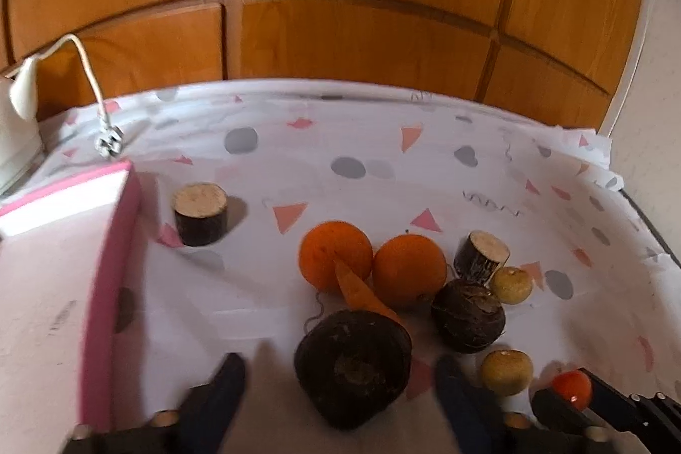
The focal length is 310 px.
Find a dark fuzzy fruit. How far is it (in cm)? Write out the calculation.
Location: (354, 359)
Edges: (308, 396), (404, 328)
Span in pixels = √((404 - 308)² + (396 - 328)²) = 118 px
True span ≈ 4.7 cm
Depth = focal length · true span / span in pixels = 310 · 4.7 / 118 = 12.3 cm
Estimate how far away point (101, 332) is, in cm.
10.9
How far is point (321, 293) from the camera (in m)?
0.169
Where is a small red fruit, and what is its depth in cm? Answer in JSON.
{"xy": [574, 387], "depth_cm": 12.0}
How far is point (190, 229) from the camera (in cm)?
16.9
